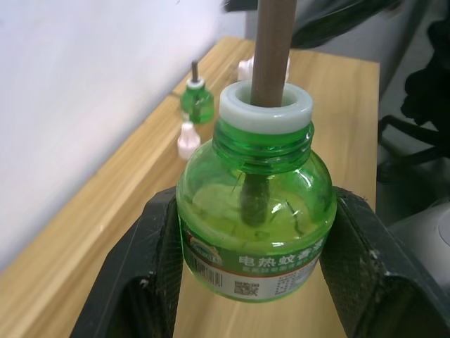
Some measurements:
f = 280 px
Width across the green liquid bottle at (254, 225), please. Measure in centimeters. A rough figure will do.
about 4 centimeters
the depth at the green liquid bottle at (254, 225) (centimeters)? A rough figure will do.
about 7 centimeters
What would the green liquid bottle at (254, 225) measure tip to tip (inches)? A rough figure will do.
about 2 inches
